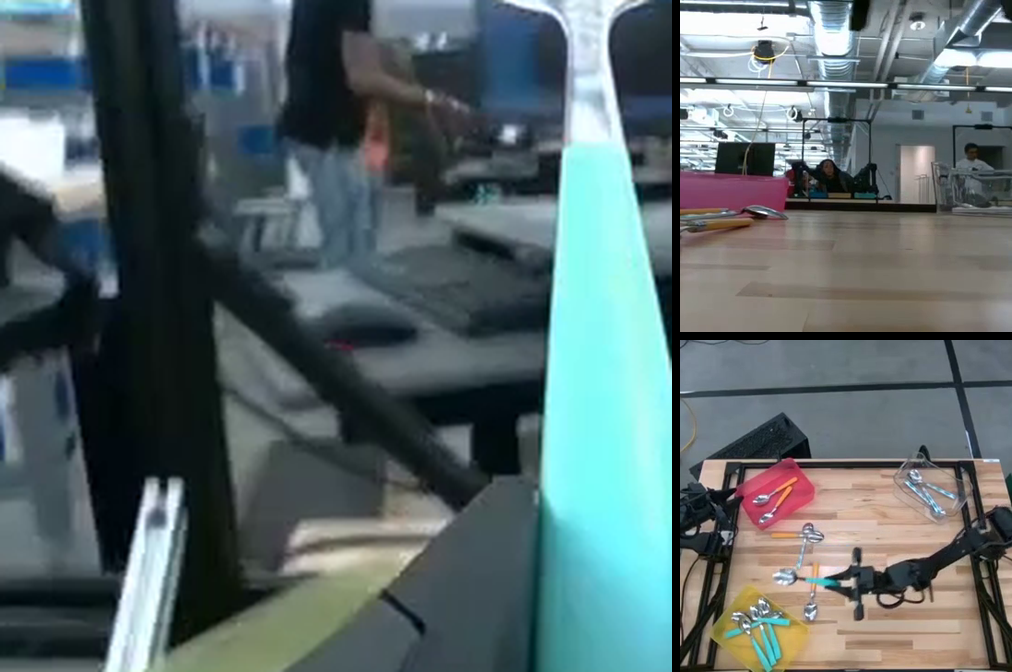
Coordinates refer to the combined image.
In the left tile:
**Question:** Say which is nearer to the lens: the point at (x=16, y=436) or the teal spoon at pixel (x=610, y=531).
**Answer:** The teal spoon at pixel (x=610, y=531).

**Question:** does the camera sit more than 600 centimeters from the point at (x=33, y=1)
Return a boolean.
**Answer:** False

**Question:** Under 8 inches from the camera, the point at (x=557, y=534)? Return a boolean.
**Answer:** True

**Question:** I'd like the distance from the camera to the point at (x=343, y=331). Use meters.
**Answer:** 0.926 meters.

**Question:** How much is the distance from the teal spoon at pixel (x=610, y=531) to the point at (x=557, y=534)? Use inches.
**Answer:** 0.2 inches.

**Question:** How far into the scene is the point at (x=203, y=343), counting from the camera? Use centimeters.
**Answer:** 48.9 centimeters.

